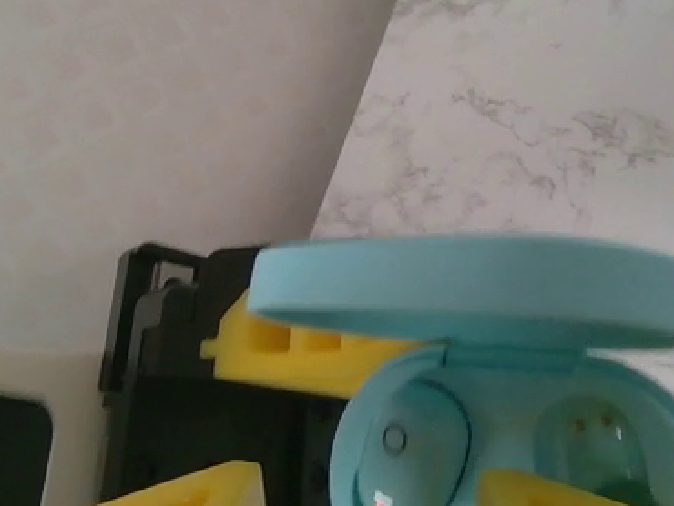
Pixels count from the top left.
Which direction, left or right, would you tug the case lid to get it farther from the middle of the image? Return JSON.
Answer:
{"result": "right"}
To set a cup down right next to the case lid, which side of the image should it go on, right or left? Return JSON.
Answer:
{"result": "right"}
